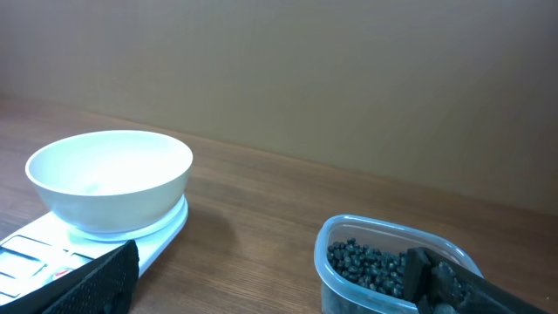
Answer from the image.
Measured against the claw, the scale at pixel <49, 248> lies left.
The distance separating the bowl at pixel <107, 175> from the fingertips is 0.371 metres.
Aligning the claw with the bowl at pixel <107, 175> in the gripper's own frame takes 0.233 metres left and 0.113 metres down.
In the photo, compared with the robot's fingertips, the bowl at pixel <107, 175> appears higher.
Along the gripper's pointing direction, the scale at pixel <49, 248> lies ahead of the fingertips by 0.155 metres.
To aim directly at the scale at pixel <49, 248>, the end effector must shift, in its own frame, down.
